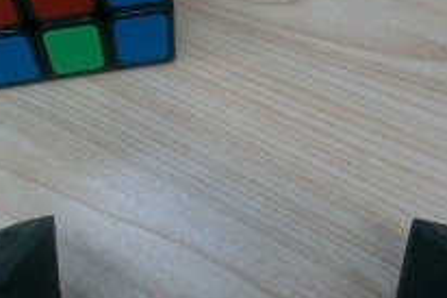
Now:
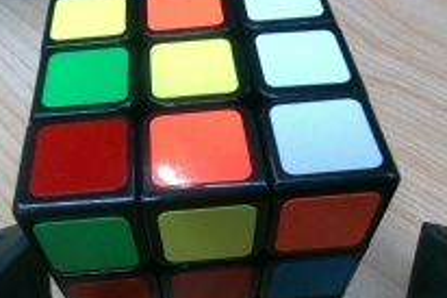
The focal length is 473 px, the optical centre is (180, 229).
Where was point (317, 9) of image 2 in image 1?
out of view
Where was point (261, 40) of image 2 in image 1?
out of view
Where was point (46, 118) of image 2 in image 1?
moved
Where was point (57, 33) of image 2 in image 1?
out of view
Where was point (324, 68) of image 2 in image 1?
out of view
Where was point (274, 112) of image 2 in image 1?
out of view
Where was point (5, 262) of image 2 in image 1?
on the gripper
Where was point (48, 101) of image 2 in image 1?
out of view
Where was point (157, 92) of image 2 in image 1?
out of view
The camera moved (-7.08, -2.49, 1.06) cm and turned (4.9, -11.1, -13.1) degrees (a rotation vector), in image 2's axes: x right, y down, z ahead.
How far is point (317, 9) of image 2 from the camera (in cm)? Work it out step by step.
Match in image 1: out of view, so can't triangulate
Depth by eye ≈ 7.6 cm
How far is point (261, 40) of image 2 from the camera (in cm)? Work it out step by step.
Match in image 1: out of view, so can't triangulate
Depth by eye ≈ 7.2 cm
